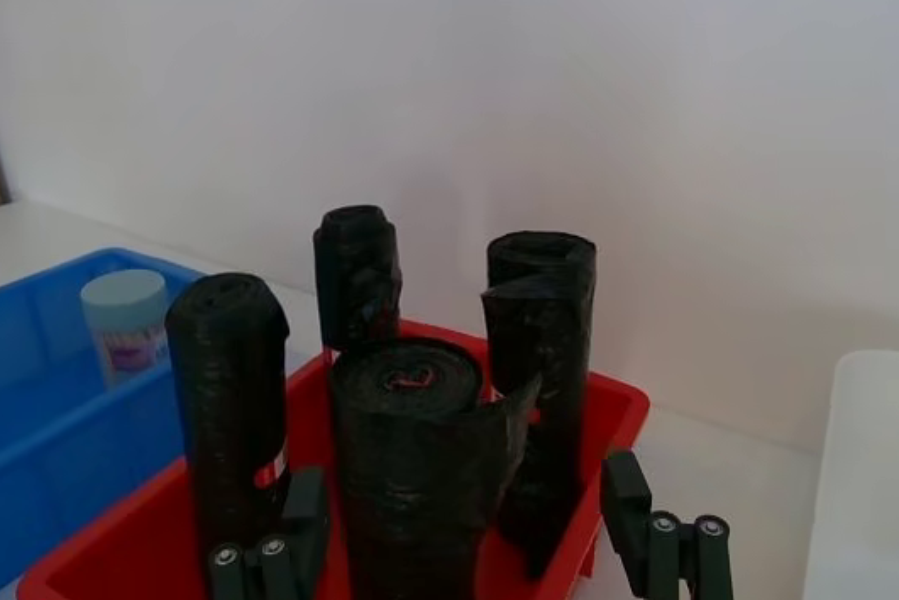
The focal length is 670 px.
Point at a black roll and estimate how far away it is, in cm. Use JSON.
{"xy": [427, 455], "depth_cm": 18.9}
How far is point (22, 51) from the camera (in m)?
0.67
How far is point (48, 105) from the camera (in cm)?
68.9
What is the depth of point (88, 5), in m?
0.60
